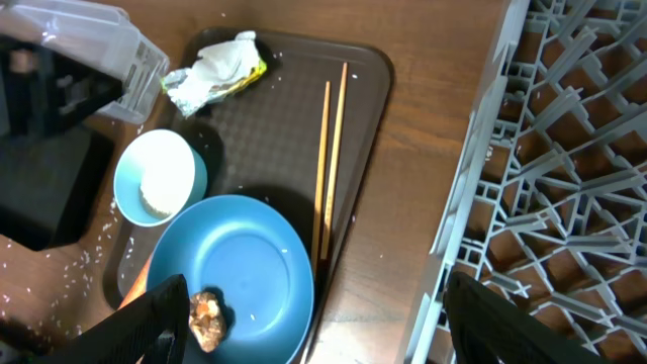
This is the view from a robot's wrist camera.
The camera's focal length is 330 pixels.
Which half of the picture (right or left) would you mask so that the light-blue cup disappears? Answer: Left.
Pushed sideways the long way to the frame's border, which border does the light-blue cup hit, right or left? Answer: Right.
